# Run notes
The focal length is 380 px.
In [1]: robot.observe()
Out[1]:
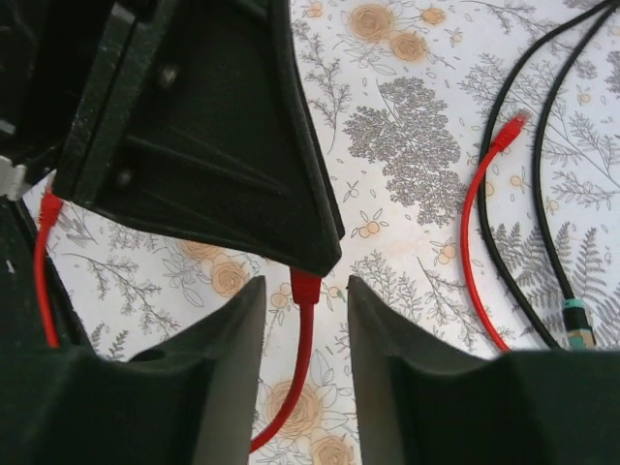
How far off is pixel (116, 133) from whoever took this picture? 8.3 cm
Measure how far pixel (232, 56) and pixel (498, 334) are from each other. 26.0 cm
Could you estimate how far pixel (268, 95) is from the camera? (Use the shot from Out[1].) 9.7 cm
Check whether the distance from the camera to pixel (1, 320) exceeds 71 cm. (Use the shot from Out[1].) no
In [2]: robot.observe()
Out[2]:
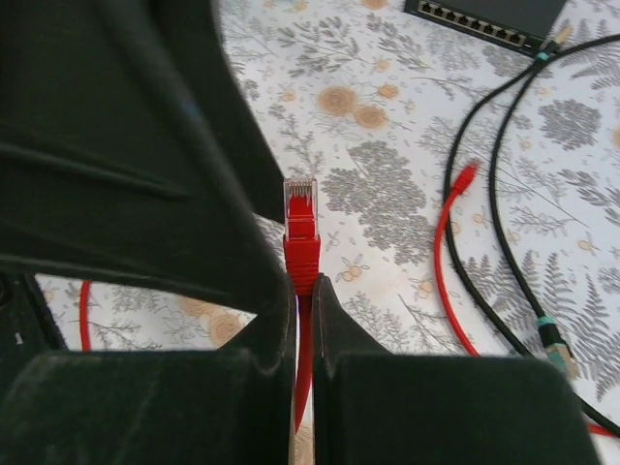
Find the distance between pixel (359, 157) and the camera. 36.8 cm
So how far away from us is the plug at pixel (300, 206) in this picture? 13.2 cm
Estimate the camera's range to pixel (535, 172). 35.0 cm
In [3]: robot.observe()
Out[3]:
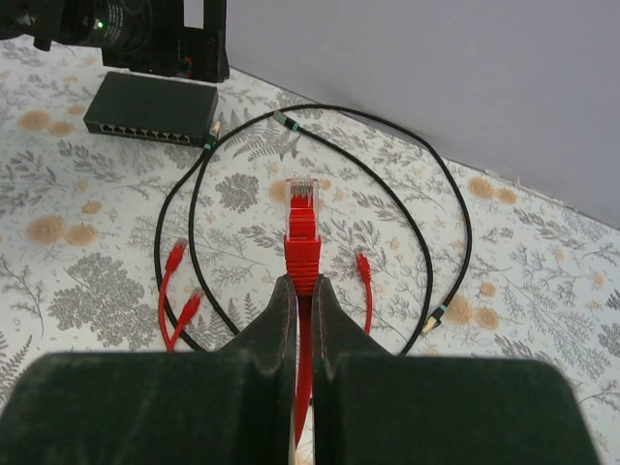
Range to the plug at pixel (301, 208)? 13.2 cm
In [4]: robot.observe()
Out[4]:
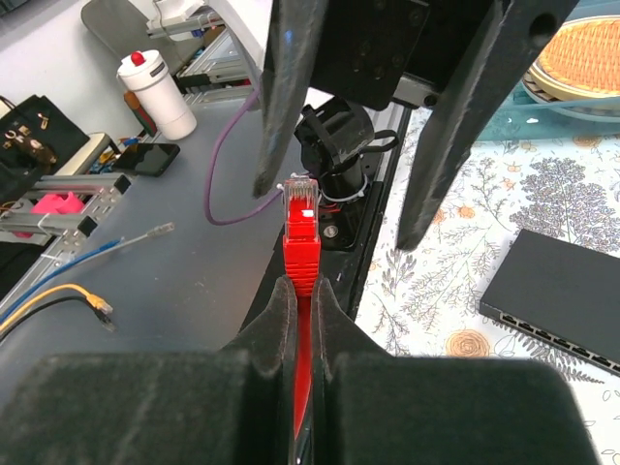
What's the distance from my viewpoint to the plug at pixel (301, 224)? 13.4 cm
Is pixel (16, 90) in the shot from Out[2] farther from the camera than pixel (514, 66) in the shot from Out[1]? no
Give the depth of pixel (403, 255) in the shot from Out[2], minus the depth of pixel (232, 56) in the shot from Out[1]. 23.7 cm
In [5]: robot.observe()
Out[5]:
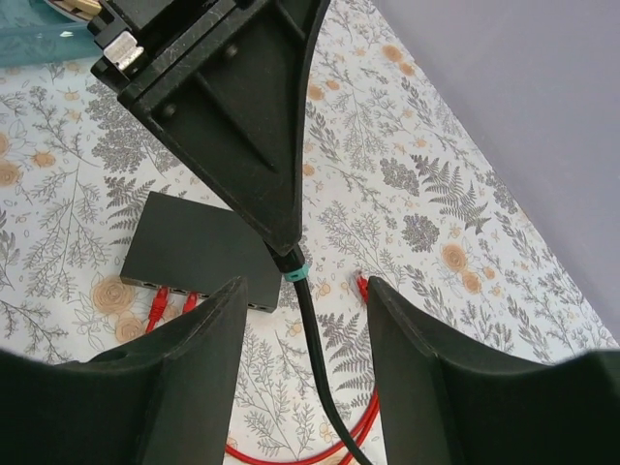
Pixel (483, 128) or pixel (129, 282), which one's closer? pixel (129, 282)
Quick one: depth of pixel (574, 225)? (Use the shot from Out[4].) 40.7 cm
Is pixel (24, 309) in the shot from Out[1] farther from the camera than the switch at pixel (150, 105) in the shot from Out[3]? no
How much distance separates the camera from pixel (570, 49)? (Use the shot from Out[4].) 51.8 cm
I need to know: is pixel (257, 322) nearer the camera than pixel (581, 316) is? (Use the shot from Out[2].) yes
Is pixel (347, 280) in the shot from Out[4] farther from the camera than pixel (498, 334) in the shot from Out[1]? yes
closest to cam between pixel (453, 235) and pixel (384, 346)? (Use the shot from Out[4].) pixel (384, 346)
